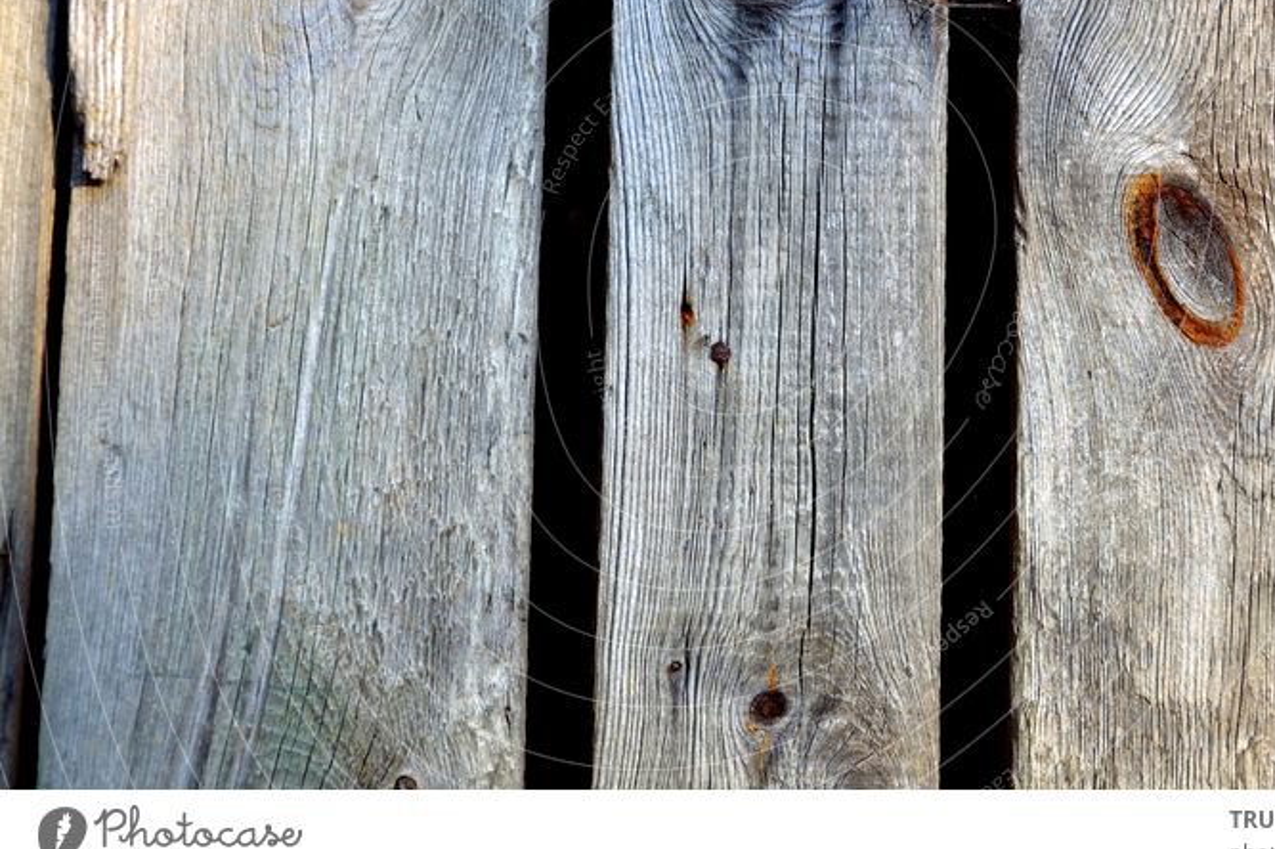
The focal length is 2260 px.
I need to know if the wood knot at (x=1184, y=259) is closer than 400 mm to the camera.
No
what depth is the point at (x=1245, y=658) at
A rough figure will do.
The depth is 750 mm.
Less than 1000 mm between the lens and the point at (x=681, y=507)?
Yes
I want to know how far the point at (x=1180, y=486) is from the camera. A rough figure will do.
751 mm or so.
Looking at this photo, what's the depth of the point at (x=595, y=691)? A rough figure will do.
The camera is 740 mm from the point at (x=595, y=691).
